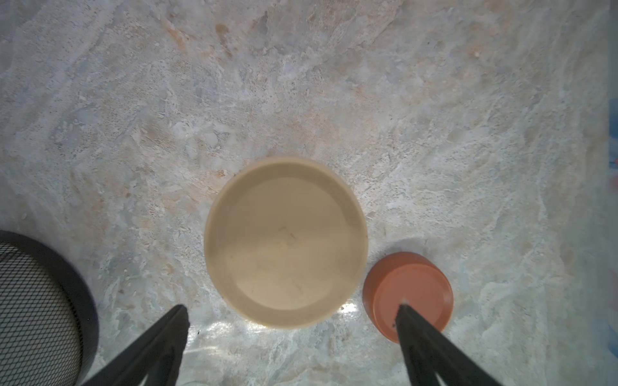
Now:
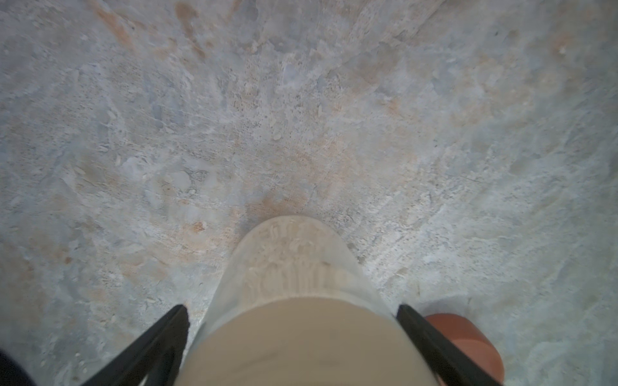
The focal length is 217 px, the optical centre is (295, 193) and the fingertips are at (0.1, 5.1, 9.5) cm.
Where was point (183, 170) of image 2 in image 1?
[213, 131]
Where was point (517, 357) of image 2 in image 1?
[470, 295]
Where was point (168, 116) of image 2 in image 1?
[205, 95]
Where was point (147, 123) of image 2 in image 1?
[192, 99]
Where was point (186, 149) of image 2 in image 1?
[216, 117]
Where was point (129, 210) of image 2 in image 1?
[174, 160]
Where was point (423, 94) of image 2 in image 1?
[380, 83]
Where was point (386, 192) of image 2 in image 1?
[356, 152]
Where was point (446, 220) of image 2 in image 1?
[402, 175]
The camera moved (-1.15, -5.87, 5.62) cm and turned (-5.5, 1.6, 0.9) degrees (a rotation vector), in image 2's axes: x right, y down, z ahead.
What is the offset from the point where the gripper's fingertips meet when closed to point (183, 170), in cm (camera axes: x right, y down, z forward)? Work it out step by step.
In image 1: (213, 131)
Lens distortion: small, but non-square pixels can throw off triangulation
Depth: about 14.3 cm
Right of the camera = (x - centre x) * depth / focal length = (183 - 295) * 14.3 / 217 = -7.4 cm
Down from the camera = (y - centre y) * depth / focal length = (170 - 193) * 14.3 / 217 = -1.5 cm
Offset = (right, down, depth) - fingertips = (-7.4, -1.5, 14.3) - (0.1, 5.1, 9.5) = (-7.5, -6.6, 4.8) cm
Would the fingertips close on that exact spot? no
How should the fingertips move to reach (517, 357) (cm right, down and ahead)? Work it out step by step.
In image 1: (470, 295)
Lens distortion: small
Corrected for the turn = (470, 295) rotated by (5.5, -1.6, -0.9) degrees = (455, 266)
Shift in y = 266 - 357 = -91 px
Pixels from centre = 266 - 193 = 73 px
Depth = (focal length * move down - pixels from centre * move ahead) / shift = (217 * (-5.87) - 73 * 5.62) / (-91) = (-1273.79 - 410.26) / (-91) = -1684.05 / (-91) = 18.5 cm
Right of the camera: about 19.0 cm
Down from the camera: about 13.1 cm
Offset = (right, down, depth) - fingertips = (19.0, 13.1, 18.5) - (0.1, 5.1, 9.5) = (18.9, 8.0, 9.0) cm
Would the fingertips close on that exact spot? no
